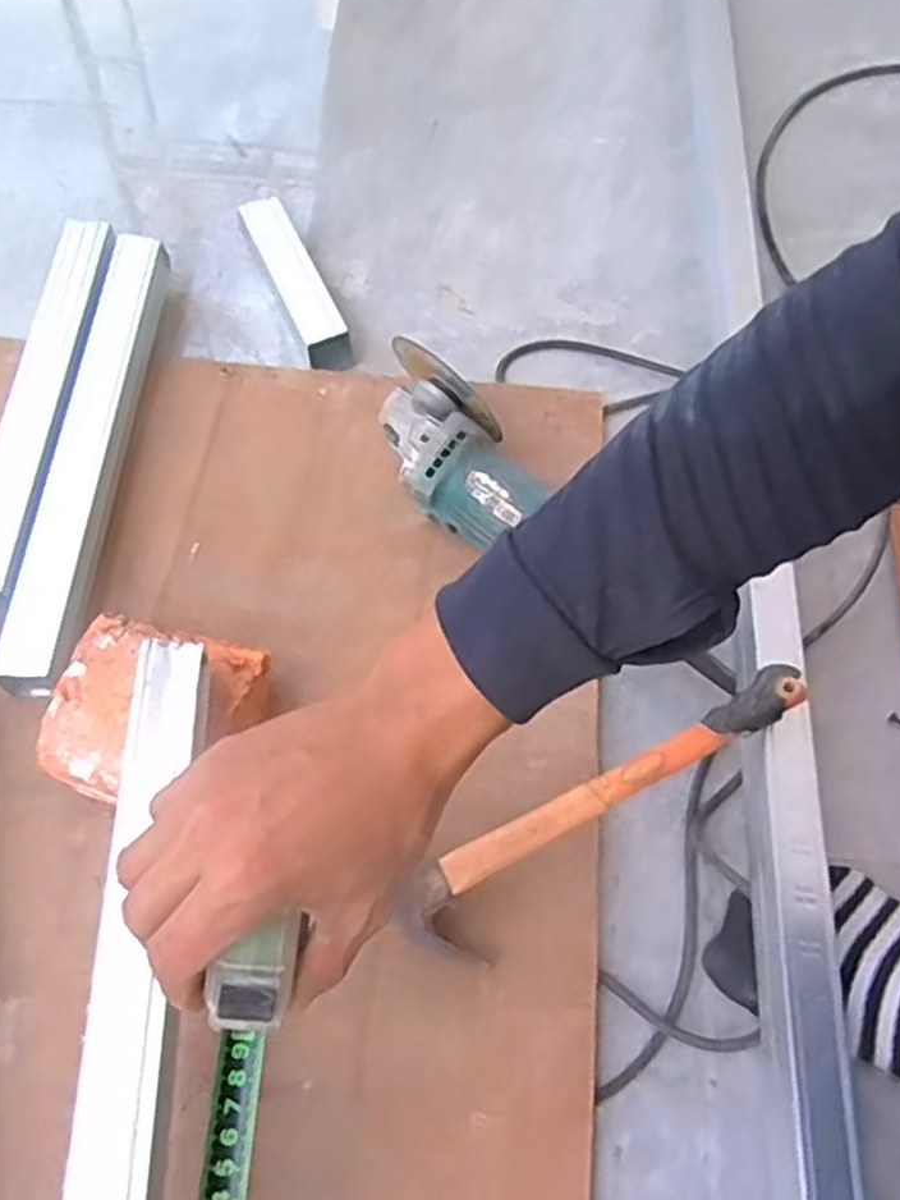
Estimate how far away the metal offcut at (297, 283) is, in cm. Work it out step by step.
Opposite edges: (255, 199), (340, 370)
Physical size ≈ 16.1 cm
Size in pixels = √((340 - 255)² + (370 - 199)²) = 191 px
Focal length ≈ 880 px
Depth = focal length · physical size / size in pixels = 880 · 16.1 / 191 = 74.2 cm
